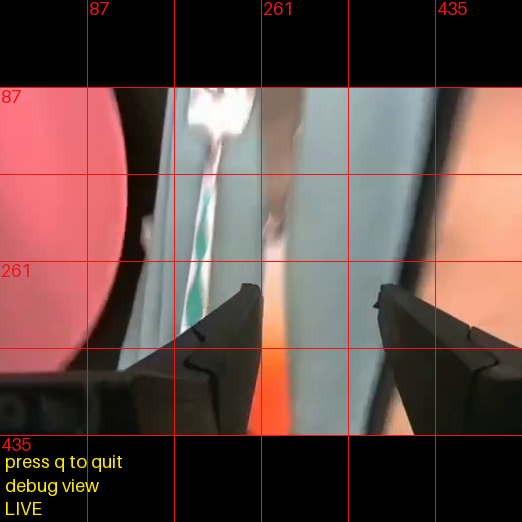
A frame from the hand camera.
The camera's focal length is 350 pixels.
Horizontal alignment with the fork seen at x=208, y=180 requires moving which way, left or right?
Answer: left
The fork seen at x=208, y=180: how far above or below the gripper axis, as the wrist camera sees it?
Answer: up 2.5 cm
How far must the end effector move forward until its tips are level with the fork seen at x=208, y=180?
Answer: 7.0 cm
